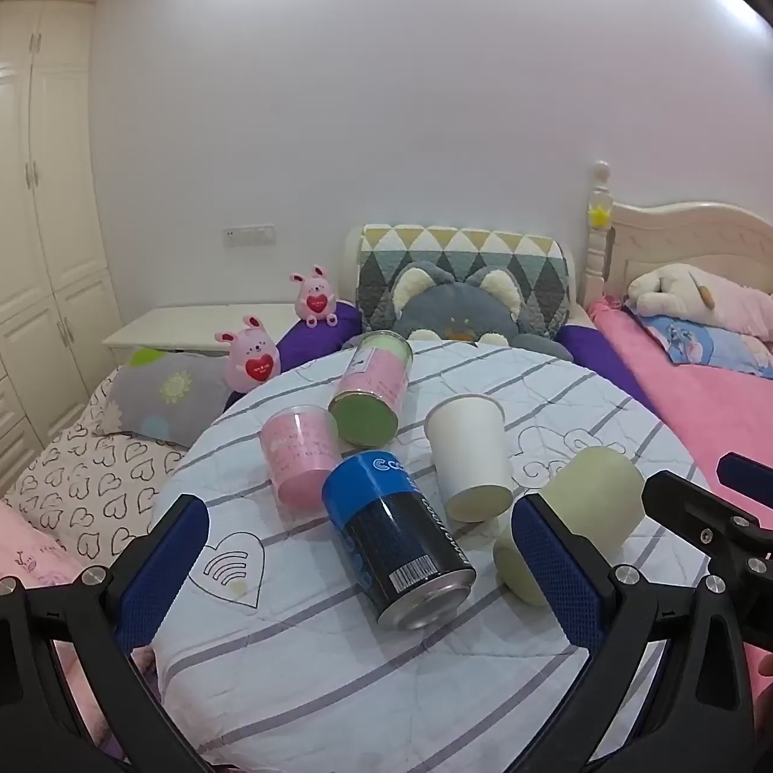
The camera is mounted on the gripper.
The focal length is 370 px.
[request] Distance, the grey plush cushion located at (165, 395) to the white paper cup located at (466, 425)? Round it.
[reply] Estimated: 101 centimeters.
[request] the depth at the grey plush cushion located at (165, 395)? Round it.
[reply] 102 centimeters, roughly.
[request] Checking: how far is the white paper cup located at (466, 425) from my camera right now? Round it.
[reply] Around 28 centimeters.
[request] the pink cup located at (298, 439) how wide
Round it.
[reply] Maybe 6 centimeters.
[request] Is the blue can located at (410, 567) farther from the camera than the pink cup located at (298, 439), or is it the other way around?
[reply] Looks like the pink cup.
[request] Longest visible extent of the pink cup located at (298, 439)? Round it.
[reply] 8 centimeters.
